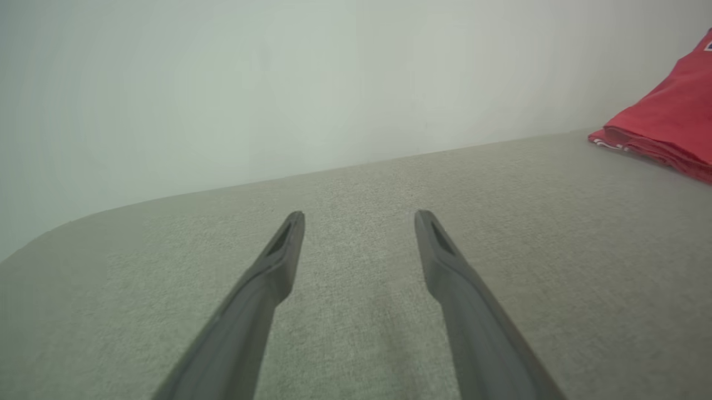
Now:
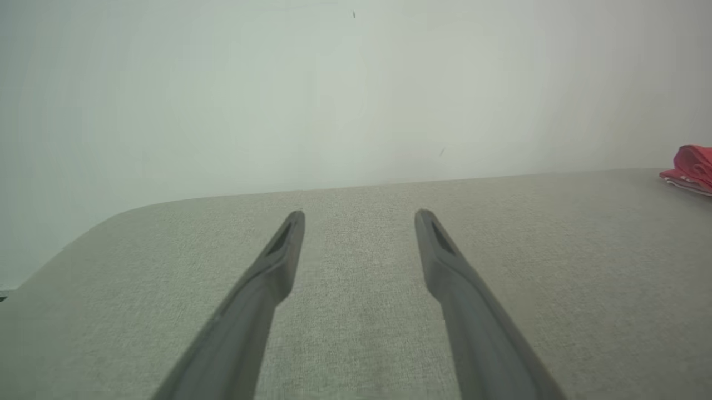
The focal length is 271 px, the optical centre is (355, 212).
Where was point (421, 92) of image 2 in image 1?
[395, 56]
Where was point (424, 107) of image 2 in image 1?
[400, 73]
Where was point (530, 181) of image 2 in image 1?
[528, 144]
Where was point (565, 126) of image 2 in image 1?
[552, 85]
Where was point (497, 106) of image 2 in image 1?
[479, 67]
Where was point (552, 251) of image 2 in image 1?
[575, 220]
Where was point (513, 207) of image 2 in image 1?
[516, 174]
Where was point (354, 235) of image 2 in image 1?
[333, 226]
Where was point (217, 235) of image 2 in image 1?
[161, 244]
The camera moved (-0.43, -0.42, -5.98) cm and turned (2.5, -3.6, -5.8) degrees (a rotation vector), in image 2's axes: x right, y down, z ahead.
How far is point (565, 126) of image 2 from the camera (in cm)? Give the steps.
Same point in image 1: (552, 85)
Lens distortion: small
Without the rotation = (552, 85) rotated by (-2.5, 3.6, 5.8) degrees = (587, 115)
Disparity in x = 587 - 565 = 22 px
Pixels from centre = 587 - 355 = 232 px
Depth = (focal length * move right - pixels from centre * move ahead) / disparity = (271 * (-0.43) - 232 * (-5.98)) / 22 = (-116.53 - (-1387.36)) / 22 = 1270.83 / 22 = 57.8 cm
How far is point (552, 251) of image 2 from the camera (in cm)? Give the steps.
Same point in image 1: (575, 220)
Lens distortion: small
Without the rotation = (575, 220) rotated by (-2.5, 3.6, 5.8) degrees = (603, 257)
Disparity in x = 603 - 552 = 51 px
Pixels from centre = 603 - 355 = 248 px
Depth = (focal length * move right - pixels from centre * move ahead) / disparity = (271 * (-0.43) - 248 * (-5.98)) / 51 = (-116.53 - (-1483.04)) / 51 = 1366.51 / 51 = 26.8 cm
